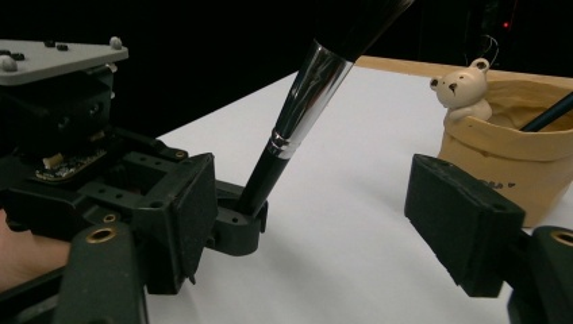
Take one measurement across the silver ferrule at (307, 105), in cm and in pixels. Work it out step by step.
Actual span ≈ 1.3 cm
Endpoints: (288, 94), (319, 112)
Span in pixels = sqrt((319 - 288)^2 + (112 - 94)^2) = 36 px
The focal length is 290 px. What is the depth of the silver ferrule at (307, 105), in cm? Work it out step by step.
Depth = focal length * actual span / span in pixels = 290 * 1.3 / 36 = 10.5 cm
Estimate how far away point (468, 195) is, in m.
0.071
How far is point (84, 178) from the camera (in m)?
0.150
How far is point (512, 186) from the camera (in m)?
0.179
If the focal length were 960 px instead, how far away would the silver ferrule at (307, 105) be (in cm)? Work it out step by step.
Depth = focal length * actual span / span in pixels = 960 * 1.3 / 36 = 34.7 cm
